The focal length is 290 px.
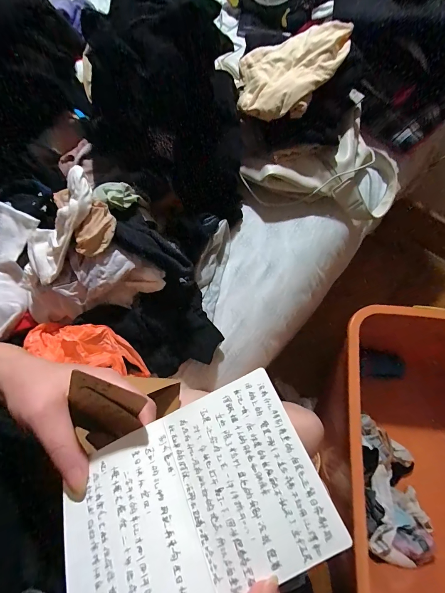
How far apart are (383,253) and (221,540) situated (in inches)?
43.17

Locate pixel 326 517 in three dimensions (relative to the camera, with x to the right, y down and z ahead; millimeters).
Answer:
(64, 136, 177)

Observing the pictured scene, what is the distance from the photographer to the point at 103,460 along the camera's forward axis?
210 millimetres

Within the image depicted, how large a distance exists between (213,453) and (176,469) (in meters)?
0.029

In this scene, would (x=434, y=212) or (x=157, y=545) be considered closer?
(x=157, y=545)

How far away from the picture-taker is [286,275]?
0.518m

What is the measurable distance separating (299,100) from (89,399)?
1.667 ft

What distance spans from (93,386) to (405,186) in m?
1.025

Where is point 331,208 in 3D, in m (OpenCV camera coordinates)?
(0.238, -0.192, 0.628)

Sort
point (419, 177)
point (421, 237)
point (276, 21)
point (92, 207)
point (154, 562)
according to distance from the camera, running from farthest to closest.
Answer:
point (421, 237)
point (419, 177)
point (276, 21)
point (92, 207)
point (154, 562)

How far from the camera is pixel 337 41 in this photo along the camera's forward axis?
45.5 cm

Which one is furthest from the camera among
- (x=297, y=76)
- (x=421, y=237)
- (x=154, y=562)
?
(x=421, y=237)

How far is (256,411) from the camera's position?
8.16 inches

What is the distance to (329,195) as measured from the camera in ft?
1.748

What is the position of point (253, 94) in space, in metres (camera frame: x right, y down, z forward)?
(0.051, -0.336, 0.477)

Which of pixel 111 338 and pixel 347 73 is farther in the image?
pixel 347 73

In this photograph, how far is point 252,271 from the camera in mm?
523

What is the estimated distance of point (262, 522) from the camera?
0.593ft

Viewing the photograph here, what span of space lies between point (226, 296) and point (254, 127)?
11.41 inches

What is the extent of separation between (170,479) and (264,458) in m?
0.066

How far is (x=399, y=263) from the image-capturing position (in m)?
1.051

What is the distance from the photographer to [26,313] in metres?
0.419

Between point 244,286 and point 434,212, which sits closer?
point 244,286
